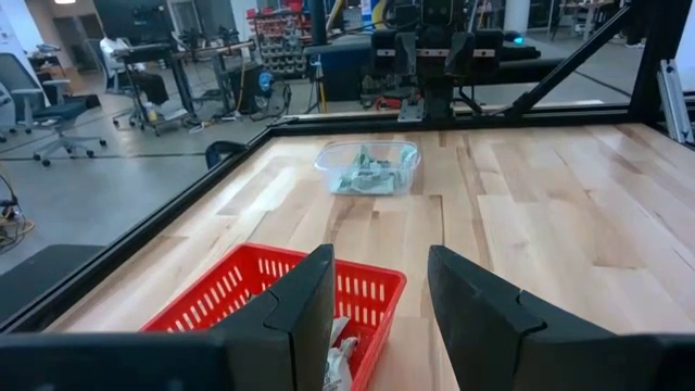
What's the remaining forward stroke to the red basket at pixel (254, 265)? [inches] Just the number. 7.0
the move, not forward, that aims the claw at the red basket at pixel (254, 265)? [inches] 3.8 left; 4.3 down
